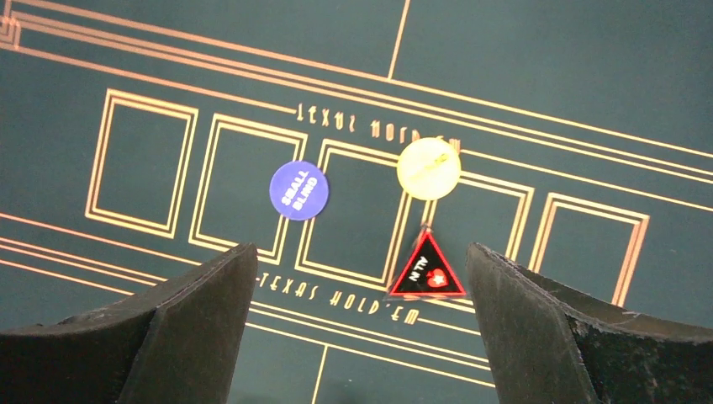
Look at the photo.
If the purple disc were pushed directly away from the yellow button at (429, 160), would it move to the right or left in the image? Left
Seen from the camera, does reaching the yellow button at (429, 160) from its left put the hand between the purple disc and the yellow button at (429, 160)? Yes
